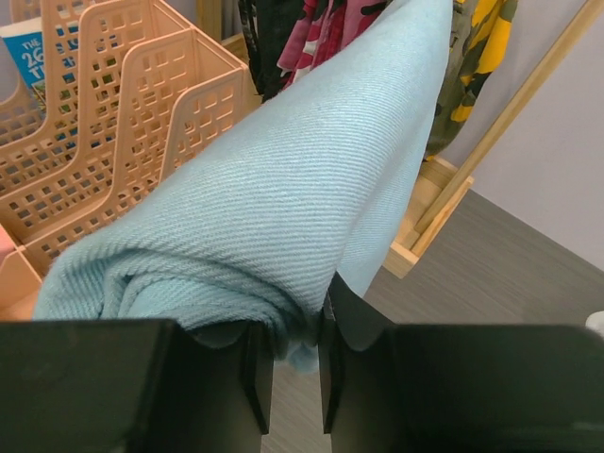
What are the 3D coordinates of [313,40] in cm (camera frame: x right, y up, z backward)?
(1.1, 20.6, -40.7)

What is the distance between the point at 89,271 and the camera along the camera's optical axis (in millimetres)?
100

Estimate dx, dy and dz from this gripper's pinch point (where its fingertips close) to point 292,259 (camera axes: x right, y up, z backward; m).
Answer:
(0.000, 0.009, 0.052)

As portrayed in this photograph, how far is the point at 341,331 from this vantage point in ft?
0.258

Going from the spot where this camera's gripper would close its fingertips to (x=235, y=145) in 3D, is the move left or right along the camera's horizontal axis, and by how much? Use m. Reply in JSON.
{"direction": "left", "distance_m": 0.018}

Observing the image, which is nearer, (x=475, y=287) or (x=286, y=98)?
(x=286, y=98)

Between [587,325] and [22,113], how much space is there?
84.3 centimetres

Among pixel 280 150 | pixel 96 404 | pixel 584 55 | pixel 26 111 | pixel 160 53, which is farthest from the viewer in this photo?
pixel 26 111

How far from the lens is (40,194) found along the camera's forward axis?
480 millimetres

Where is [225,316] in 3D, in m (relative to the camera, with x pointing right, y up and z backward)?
(-0.019, -0.022, -0.088)

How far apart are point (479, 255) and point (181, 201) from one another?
2.090 feet

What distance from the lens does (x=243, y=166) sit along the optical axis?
0.345 ft

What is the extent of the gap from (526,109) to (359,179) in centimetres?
59.2

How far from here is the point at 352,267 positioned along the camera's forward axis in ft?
0.491

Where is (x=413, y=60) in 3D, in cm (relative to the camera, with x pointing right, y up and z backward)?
(5.0, 7.5, -16.7)

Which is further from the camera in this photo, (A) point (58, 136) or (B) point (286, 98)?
(A) point (58, 136)

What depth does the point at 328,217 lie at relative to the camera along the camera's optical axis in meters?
0.106

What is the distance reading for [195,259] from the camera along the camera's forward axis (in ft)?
0.302

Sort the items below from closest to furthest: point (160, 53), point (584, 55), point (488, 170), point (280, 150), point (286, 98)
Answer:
point (280, 150), point (286, 98), point (160, 53), point (584, 55), point (488, 170)

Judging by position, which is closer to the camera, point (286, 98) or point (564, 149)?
point (286, 98)

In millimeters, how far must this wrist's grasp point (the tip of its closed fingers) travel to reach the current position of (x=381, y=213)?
46

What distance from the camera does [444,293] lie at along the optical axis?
22.81 inches

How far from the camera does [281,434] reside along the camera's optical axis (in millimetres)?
433

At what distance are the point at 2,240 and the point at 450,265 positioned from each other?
0.620 metres

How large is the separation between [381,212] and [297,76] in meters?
0.329

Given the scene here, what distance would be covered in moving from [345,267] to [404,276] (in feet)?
1.525

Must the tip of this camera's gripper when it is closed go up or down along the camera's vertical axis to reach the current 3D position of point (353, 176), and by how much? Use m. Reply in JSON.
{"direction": "up", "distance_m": 0.034}
